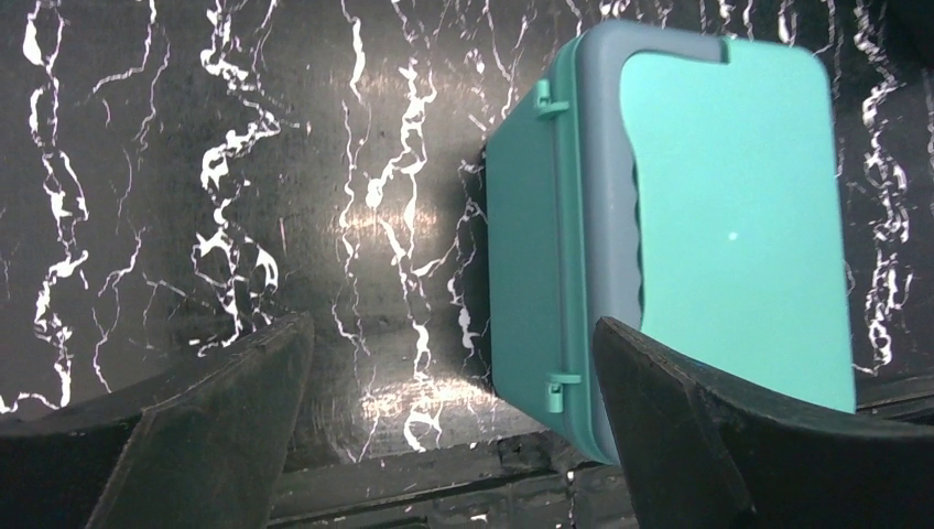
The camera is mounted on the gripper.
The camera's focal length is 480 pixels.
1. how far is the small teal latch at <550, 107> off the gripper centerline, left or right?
Right: 4.7 centimetres
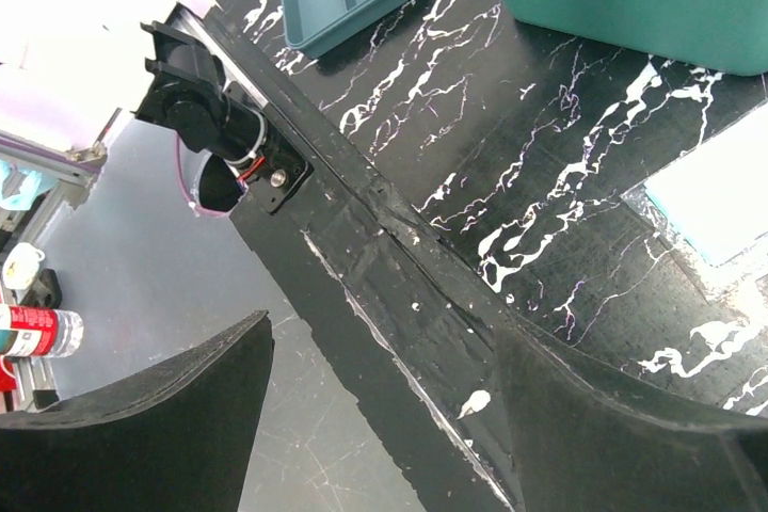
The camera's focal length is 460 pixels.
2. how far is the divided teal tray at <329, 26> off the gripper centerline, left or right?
Left: 5.3 centimetres
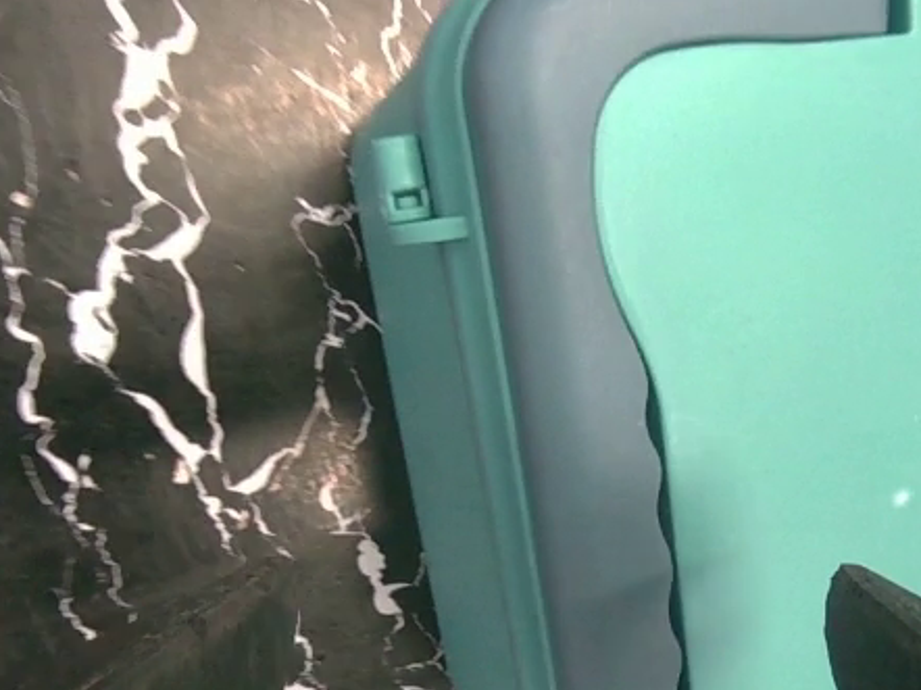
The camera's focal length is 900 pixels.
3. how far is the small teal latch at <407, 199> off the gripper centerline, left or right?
Left: 2.7 centimetres
